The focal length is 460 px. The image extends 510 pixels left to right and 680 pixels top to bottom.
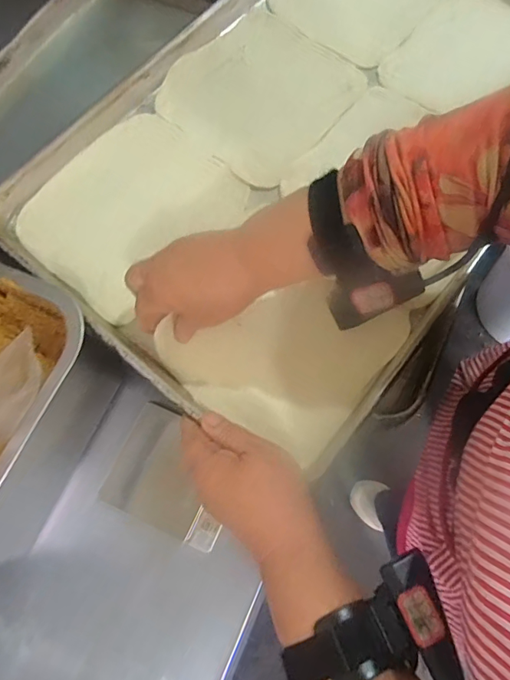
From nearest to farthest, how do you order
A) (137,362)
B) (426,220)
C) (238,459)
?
(426,220)
(238,459)
(137,362)

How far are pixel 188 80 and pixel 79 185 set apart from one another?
6.91 inches

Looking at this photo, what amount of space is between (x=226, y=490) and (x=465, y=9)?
58.6 centimetres

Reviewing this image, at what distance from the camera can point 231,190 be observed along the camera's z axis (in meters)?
0.449

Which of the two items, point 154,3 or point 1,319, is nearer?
point 1,319

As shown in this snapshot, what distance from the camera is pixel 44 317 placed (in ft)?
1.532

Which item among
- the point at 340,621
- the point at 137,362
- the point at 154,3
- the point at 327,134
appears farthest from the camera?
the point at 154,3

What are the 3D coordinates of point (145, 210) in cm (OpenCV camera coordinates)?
(-10.6, -12.8, 44.8)

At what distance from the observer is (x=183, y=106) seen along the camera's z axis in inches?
19.26

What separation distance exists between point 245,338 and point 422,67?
0.365m

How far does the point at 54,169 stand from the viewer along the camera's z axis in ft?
1.550

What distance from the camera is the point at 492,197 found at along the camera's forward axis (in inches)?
9.39

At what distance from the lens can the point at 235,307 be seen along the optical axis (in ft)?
1.118

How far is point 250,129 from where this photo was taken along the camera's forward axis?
47.1 cm

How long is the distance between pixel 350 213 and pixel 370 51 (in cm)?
34.0

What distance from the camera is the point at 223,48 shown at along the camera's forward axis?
50.5cm

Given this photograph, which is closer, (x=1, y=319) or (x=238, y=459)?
(x=238, y=459)

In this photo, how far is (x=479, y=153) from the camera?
9.04 inches

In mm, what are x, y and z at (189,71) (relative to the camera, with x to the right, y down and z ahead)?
(-75, -307, 503)

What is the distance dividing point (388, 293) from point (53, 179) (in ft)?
1.160

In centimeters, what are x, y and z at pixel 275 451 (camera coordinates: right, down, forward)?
(1.6, 7.8, 33.5)

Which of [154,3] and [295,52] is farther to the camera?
[154,3]

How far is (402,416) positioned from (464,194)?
19.9cm
